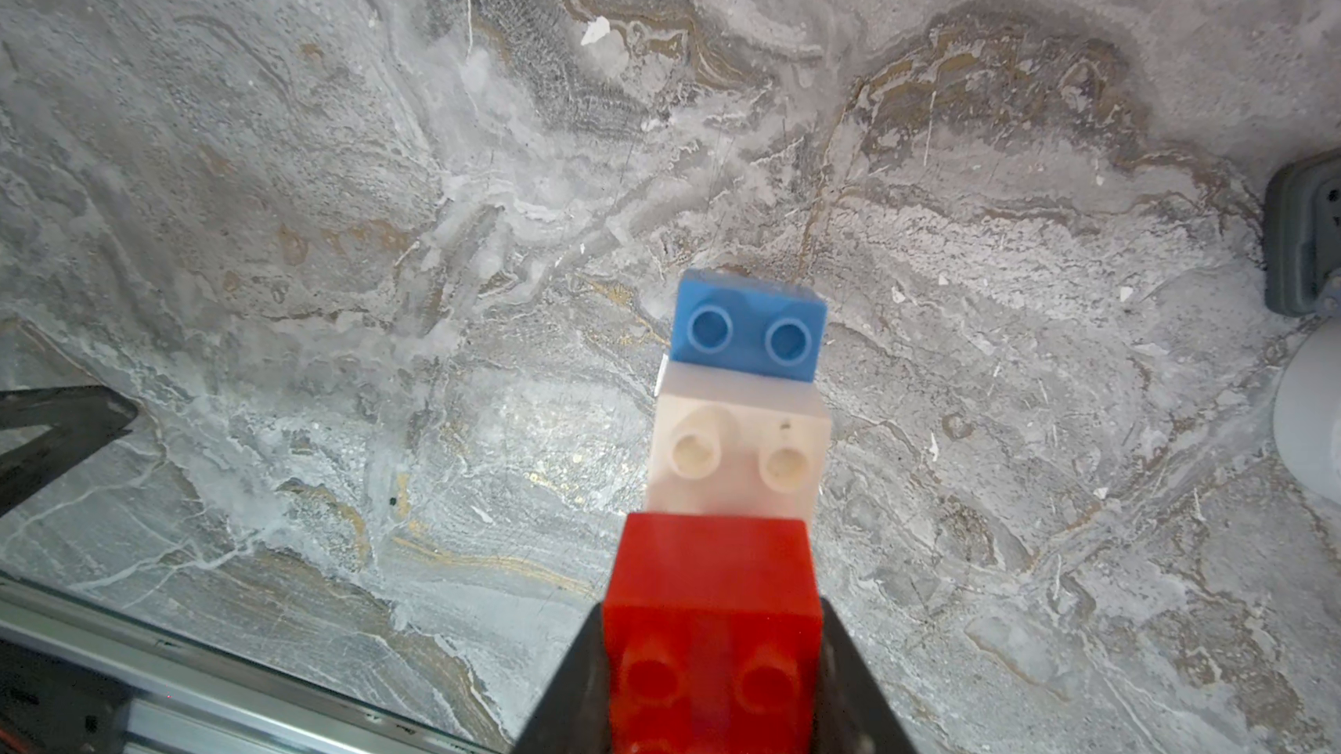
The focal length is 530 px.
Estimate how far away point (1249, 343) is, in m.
0.228
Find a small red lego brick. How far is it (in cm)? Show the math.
Pixel: (709, 604)
Edges: (606, 647), (818, 656)
Size in pixels = sqrt((818 - 606)**2 + (656 - 647)**2) = 212 px
Physical size ~ 3.1 cm
Depth = focal length * physical size / size in pixels = 530 * 3.1 / 212 = 7.8 cm
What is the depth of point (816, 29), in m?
0.205
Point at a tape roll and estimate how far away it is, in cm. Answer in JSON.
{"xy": [1335, 373], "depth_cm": 21.3}
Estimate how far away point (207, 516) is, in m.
0.255
